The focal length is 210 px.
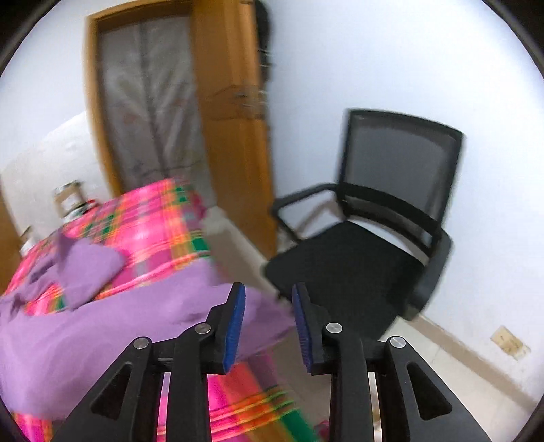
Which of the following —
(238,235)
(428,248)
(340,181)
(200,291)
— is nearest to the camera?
(200,291)

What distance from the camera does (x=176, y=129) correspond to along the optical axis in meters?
1.448

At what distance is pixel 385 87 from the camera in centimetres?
48.8

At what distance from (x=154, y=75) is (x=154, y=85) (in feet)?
0.296

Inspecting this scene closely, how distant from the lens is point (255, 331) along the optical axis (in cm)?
19.2

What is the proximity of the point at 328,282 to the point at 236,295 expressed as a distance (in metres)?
0.549

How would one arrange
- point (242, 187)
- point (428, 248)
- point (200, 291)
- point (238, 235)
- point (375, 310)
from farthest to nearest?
point (238, 235), point (242, 187), point (428, 248), point (375, 310), point (200, 291)

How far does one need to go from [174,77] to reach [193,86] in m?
0.196

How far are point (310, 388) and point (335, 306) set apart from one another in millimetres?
478

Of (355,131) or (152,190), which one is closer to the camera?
(152,190)

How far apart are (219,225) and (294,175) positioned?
855mm

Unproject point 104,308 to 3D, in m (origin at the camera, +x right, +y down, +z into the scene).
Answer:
(-0.217, 0.097, 0.196)

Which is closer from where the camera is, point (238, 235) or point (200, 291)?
point (200, 291)

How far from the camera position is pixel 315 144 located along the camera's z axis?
35.31 inches

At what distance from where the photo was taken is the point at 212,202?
1963 millimetres

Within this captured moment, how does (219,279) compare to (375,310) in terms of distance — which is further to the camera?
(375,310)

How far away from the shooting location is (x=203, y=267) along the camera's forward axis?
0.261 meters

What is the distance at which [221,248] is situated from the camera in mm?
1484

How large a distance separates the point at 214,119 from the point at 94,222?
1022 mm

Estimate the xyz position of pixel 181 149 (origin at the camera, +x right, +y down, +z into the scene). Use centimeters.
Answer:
(-75.5, -71.4, 156.1)

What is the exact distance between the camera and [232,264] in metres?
1.345

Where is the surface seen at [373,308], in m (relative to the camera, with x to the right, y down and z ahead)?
(0.285, 0.210, 0.512)

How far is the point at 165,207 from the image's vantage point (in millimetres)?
436
